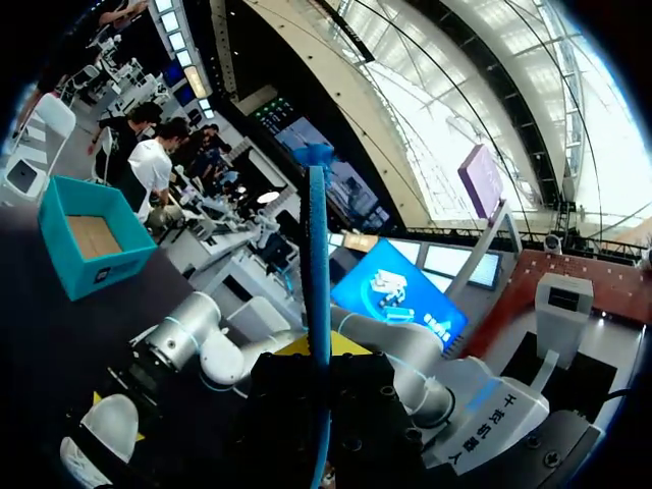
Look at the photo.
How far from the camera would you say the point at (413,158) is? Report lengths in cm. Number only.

535

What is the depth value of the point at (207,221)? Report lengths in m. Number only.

2.26

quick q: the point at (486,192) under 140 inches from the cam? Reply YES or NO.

YES

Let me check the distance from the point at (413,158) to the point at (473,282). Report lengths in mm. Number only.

4245

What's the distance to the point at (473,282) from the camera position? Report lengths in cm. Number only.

241

